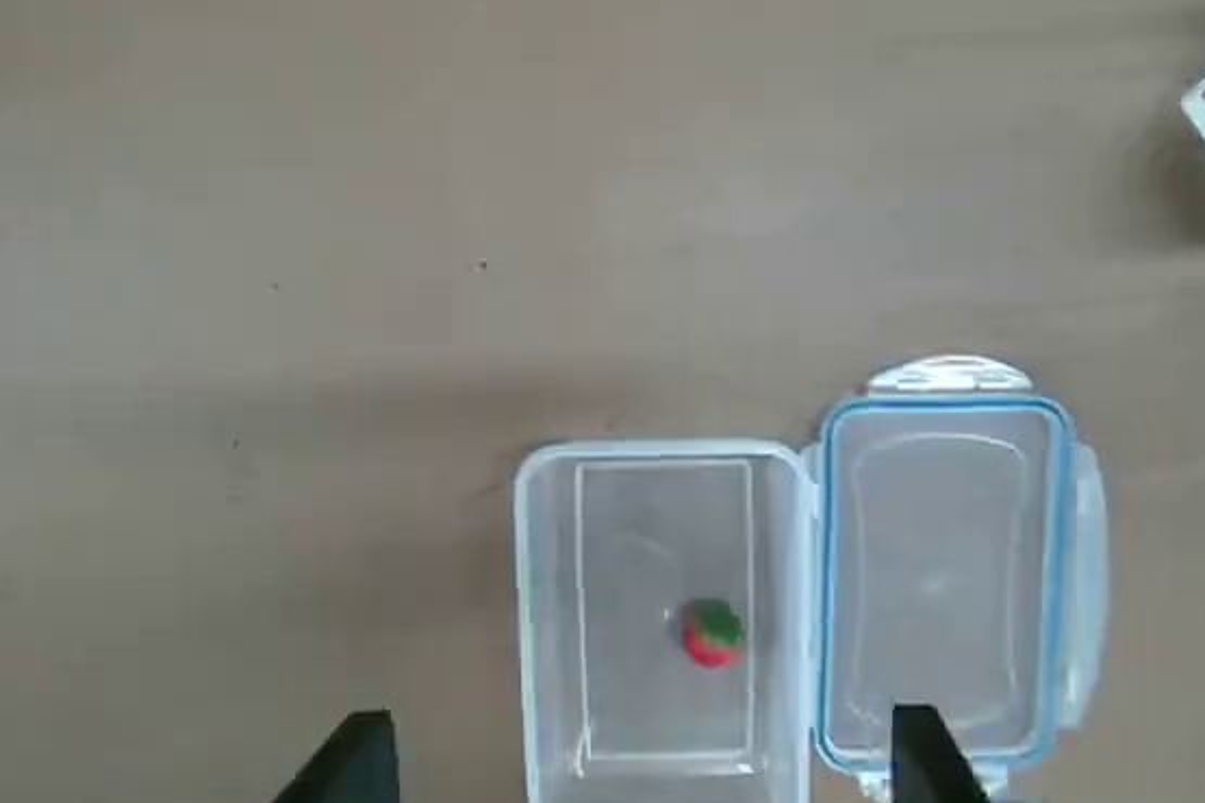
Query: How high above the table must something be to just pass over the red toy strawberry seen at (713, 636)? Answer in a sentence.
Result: Measured up from the table, the highest point of the red toy strawberry seen at (713, 636) is at 0.7 inches.
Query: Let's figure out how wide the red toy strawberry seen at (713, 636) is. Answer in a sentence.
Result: From the image, the width of the red toy strawberry seen at (713, 636) is estimated at 1.2 inches.
